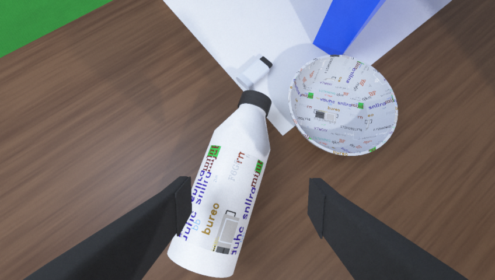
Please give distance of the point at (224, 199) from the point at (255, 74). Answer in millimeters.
around 141 millimeters
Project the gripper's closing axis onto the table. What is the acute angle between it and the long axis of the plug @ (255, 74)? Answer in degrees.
around 47 deg
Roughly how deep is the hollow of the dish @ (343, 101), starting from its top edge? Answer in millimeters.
around 26 millimeters
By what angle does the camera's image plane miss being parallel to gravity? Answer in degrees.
around 74 deg
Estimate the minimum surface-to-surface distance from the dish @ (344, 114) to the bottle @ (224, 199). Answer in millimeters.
around 16 millimeters
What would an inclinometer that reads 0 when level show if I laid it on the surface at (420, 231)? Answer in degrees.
around 0 deg
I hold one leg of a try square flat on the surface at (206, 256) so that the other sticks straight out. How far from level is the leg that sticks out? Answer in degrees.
around 80 deg
